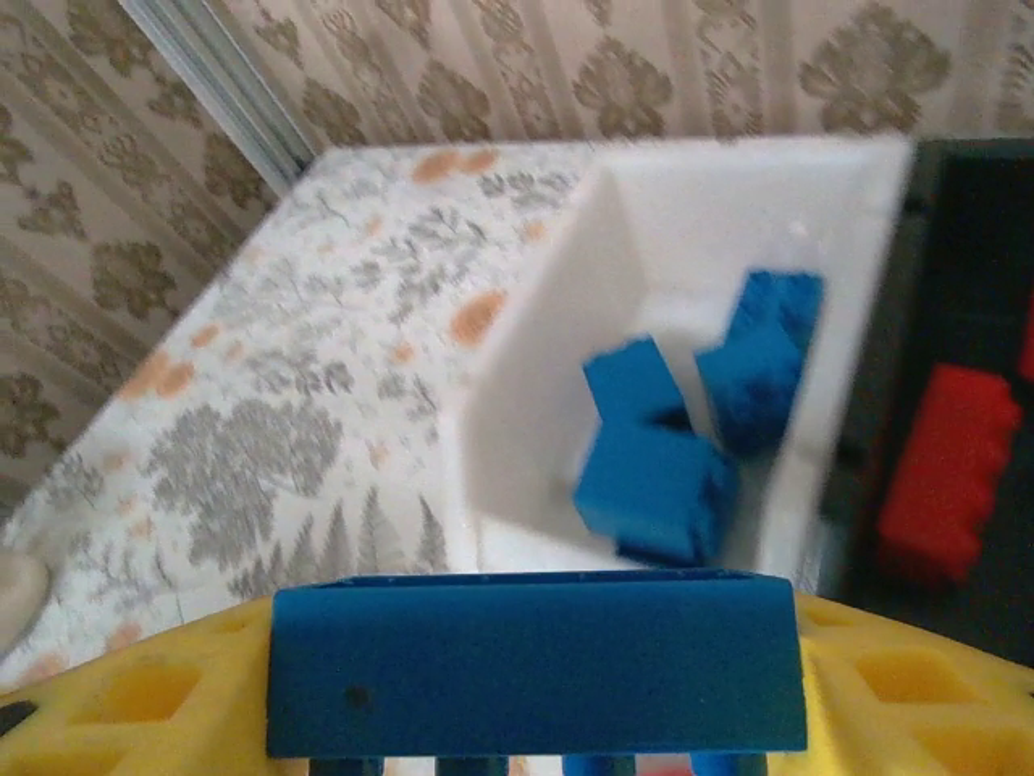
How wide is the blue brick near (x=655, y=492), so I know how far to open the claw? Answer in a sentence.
The span of the blue brick near (x=655, y=492) from edge to edge is 4.8 cm.
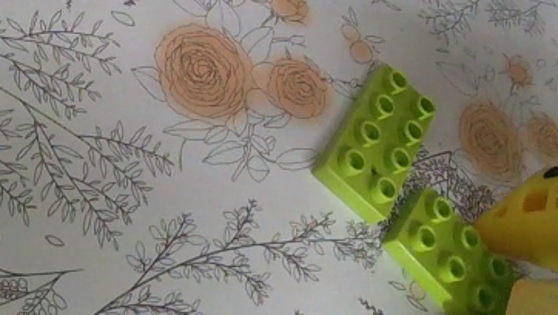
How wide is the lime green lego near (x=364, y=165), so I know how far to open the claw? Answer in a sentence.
The span of the lime green lego near (x=364, y=165) from edge to edge is 3.1 cm.
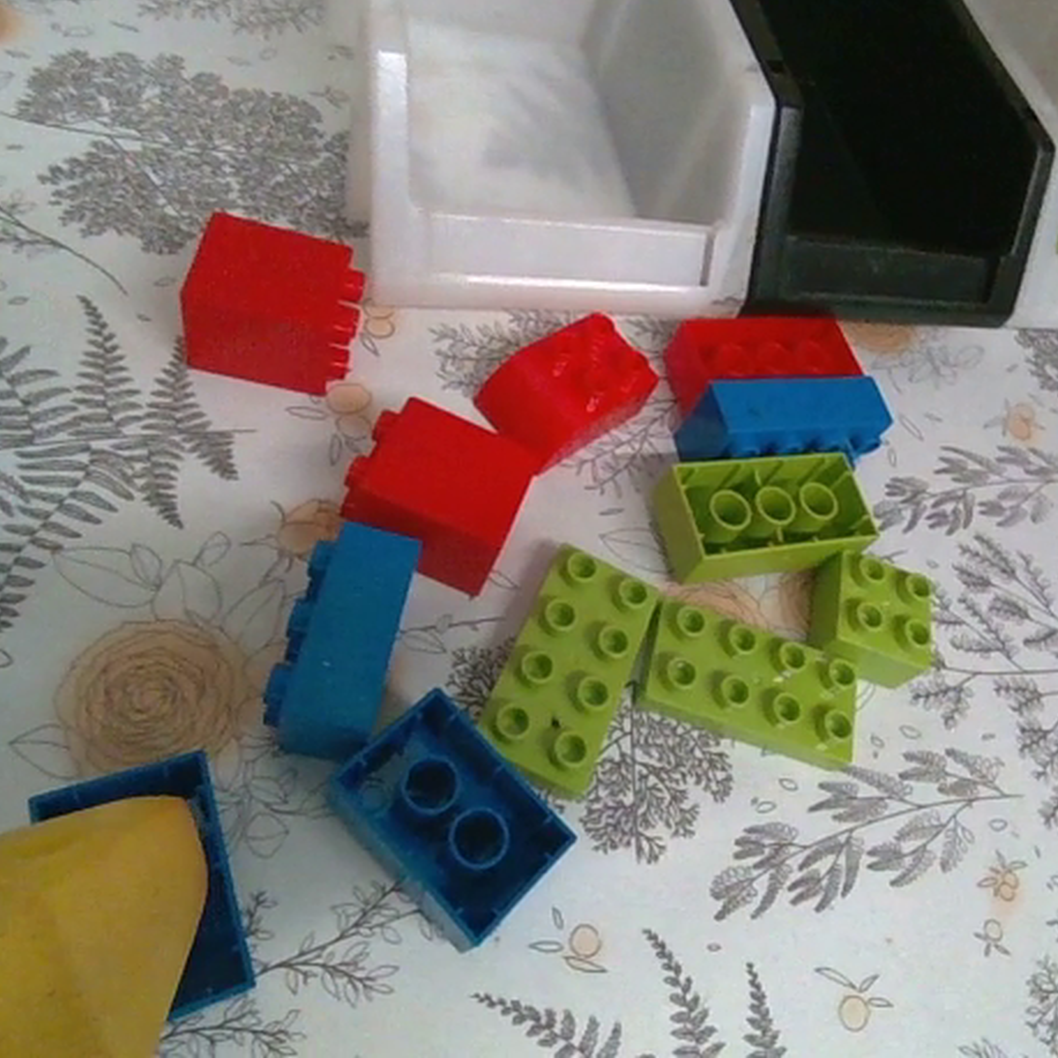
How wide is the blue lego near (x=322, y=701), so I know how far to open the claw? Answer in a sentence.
The span of the blue lego near (x=322, y=701) from edge to edge is 2.4 cm.
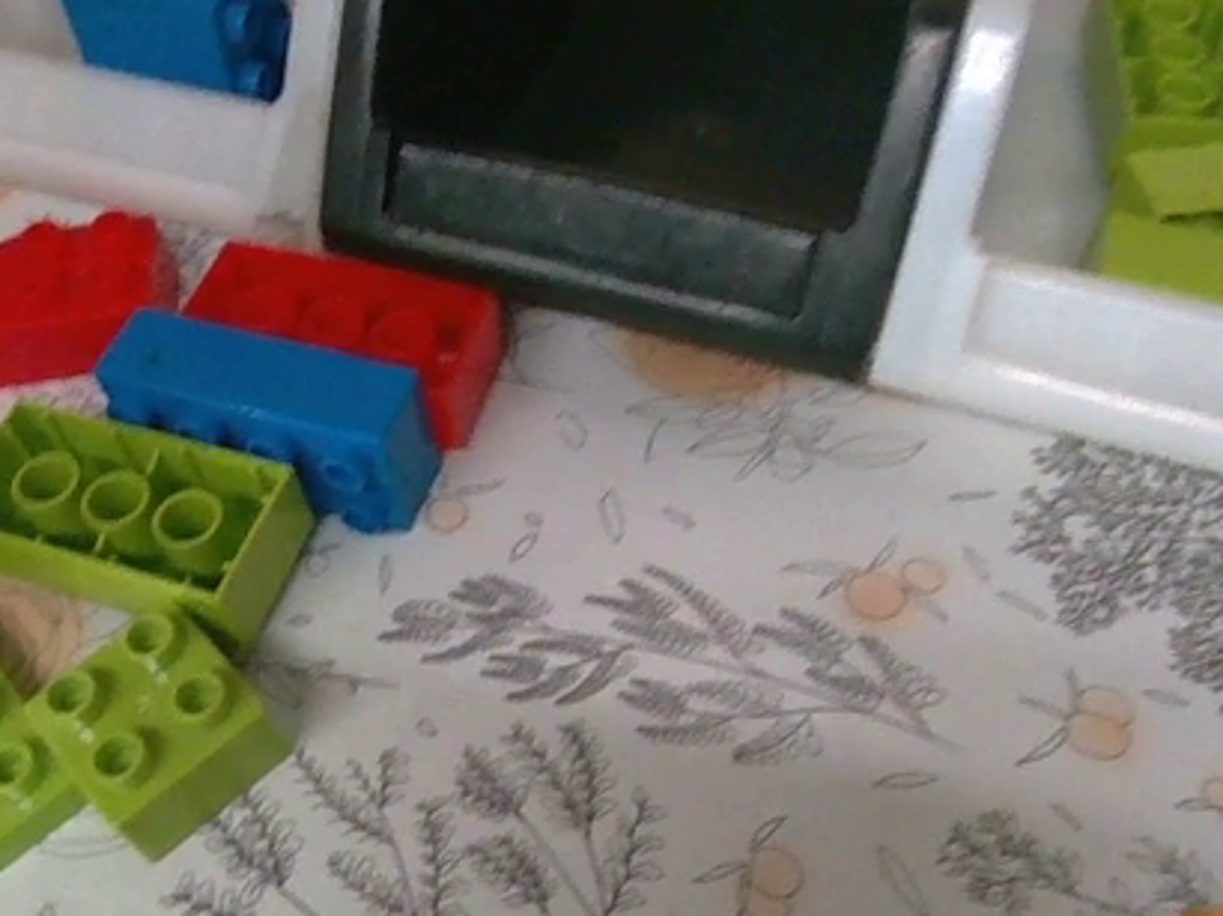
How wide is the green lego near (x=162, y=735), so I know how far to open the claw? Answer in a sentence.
The span of the green lego near (x=162, y=735) from edge to edge is 3.1 cm.
